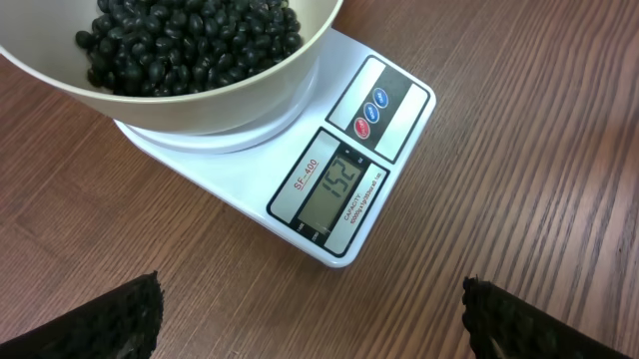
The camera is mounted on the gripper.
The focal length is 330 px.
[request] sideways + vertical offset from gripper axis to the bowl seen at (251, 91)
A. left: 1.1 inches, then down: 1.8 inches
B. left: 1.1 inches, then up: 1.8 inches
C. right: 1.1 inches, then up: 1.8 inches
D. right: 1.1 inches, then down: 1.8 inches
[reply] B. left: 1.1 inches, then up: 1.8 inches
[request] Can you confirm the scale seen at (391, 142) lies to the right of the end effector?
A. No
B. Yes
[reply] B. Yes
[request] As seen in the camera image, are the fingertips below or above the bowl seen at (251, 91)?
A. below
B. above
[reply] A. below
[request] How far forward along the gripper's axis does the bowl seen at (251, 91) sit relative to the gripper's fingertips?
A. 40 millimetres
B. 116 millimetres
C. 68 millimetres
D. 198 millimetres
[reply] C. 68 millimetres
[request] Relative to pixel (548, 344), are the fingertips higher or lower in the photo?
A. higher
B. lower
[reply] A. higher
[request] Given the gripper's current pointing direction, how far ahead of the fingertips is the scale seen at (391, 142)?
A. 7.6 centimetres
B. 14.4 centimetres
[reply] B. 14.4 centimetres
